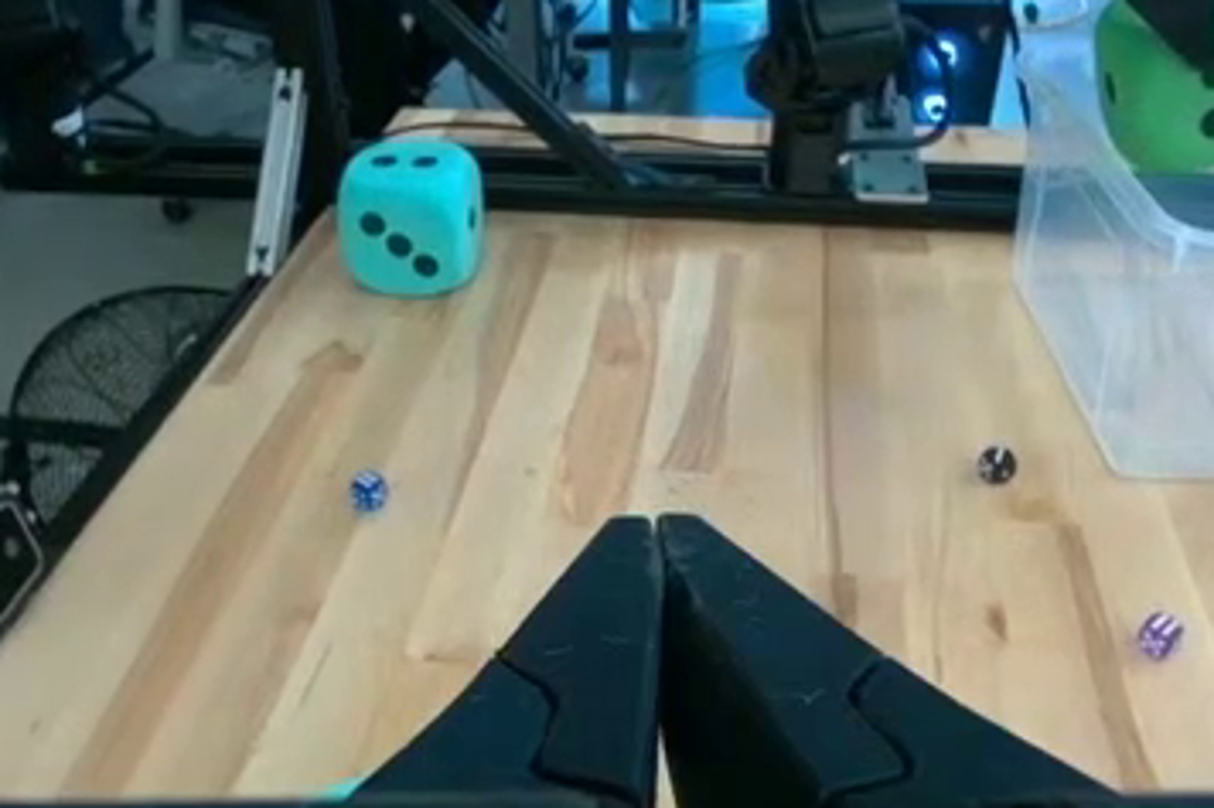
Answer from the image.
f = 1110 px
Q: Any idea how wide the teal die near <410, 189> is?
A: Just about 0.090 meters.
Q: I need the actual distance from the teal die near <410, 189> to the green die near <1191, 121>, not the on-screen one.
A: 0.437 meters or so.
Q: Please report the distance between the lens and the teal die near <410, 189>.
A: 0.697 meters.
